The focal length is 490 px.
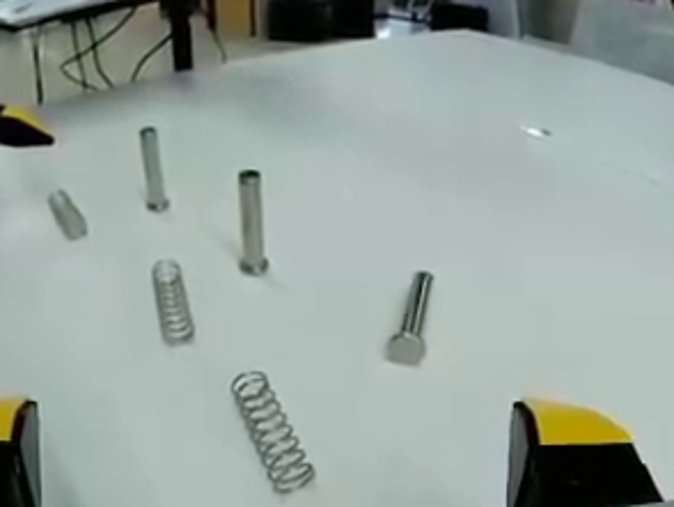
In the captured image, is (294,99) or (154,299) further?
(294,99)

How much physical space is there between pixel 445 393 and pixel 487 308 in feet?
0.216

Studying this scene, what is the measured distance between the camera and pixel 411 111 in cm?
53.5

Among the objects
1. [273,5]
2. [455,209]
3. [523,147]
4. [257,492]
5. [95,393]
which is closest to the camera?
[257,492]

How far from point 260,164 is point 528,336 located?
25.9 centimetres

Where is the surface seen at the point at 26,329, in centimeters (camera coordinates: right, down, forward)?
(-15.9, 4.4, 21.4)

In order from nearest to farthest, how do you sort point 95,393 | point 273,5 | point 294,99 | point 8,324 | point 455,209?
point 95,393 → point 8,324 → point 455,209 → point 294,99 → point 273,5

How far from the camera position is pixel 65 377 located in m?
0.192

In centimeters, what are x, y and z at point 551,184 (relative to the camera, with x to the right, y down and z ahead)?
(18.4, -5.3, 38.4)

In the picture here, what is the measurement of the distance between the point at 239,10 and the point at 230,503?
208.79 inches

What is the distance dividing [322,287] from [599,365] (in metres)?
0.154

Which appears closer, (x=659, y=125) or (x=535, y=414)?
(x=535, y=414)

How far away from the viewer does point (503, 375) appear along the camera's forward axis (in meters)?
0.213

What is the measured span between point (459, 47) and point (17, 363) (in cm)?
97.0

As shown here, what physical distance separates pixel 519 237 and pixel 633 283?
0.285 feet

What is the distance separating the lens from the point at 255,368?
0.695ft

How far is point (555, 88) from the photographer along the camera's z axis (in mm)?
682

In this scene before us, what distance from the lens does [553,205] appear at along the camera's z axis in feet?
1.161

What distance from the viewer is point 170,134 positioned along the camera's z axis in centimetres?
45.6

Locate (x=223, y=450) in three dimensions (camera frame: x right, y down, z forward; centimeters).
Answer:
(-4.1, 7.7, 17.3)

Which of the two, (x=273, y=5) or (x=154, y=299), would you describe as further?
(x=273, y=5)

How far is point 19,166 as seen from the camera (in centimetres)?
38.3

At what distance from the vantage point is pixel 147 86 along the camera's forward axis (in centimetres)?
61.6
